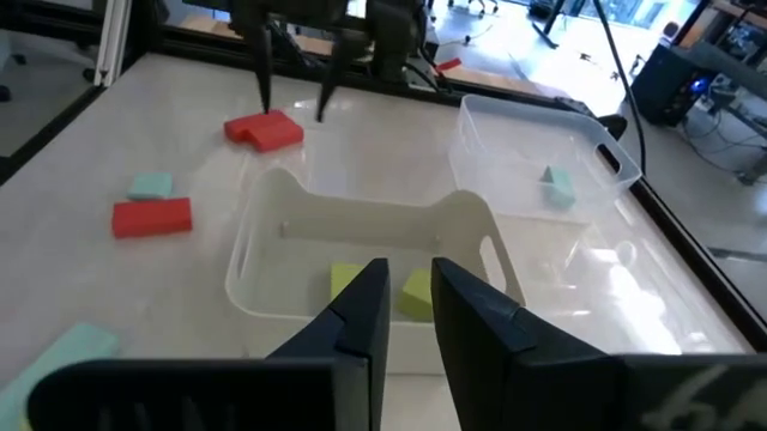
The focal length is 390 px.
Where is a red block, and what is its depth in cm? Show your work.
Location: (148, 217)
Edges: (150, 201), (152, 235)
Apparent size = sqrt((152 - 150)^2 + (235 - 201)^2) = 34 px
Actual size ≈ 3.0 cm
Distance = focal length * actual size / apparent size = 390 * 3.0 / 34 = 34.4 cm
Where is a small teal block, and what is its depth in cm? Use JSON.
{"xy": [152, 184], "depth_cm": 35.9}
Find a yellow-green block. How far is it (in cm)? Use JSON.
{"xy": [414, 303], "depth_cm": 31.4}
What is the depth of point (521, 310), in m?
0.075
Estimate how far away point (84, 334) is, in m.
0.251
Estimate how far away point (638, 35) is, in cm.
381.6
